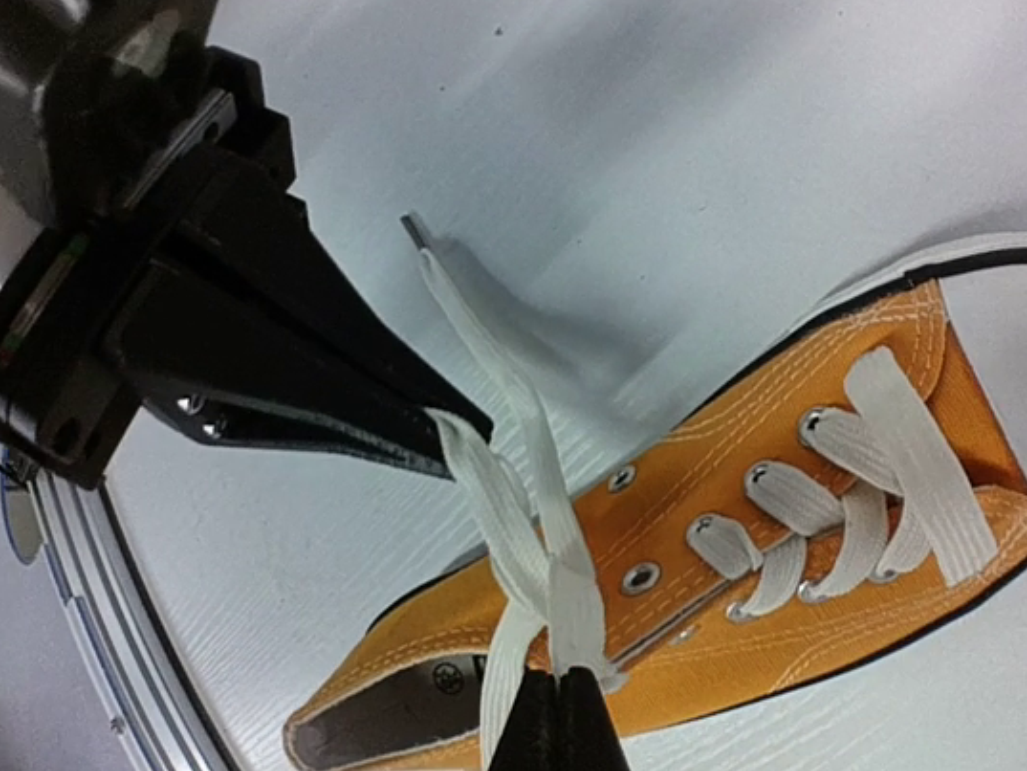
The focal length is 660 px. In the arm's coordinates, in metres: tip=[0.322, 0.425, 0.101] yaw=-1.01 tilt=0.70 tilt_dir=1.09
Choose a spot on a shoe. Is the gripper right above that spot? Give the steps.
Shoe: at (917, 442)
Where the gripper would land: (647, 624)
Error right in the image ≈ 0.054 m
Error up in the image ≈ 0.038 m
Image right, in the arm's axes = (cos(yaw), sin(yaw)) = (cos(-1.01), sin(-1.01)) = (0.532, -0.847)
Image up, in the arm's axes = (-sin(yaw), cos(yaw)) = (0.847, 0.532)
Move = error right × image right + error up × image up = 0.054 × (0.532, -0.847) + 0.038 × (0.847, 0.532) = (0.061, -0.026) m
Goal = tip + move = (0.322, 0.425) + (0.061, -0.026) = (0.383, 0.399) m
Distance to move = √(0.061² + (-0.026)²) = 0.066 m
Lined up (within 0.02 m)? 0.066 ≥ 0.02, so no
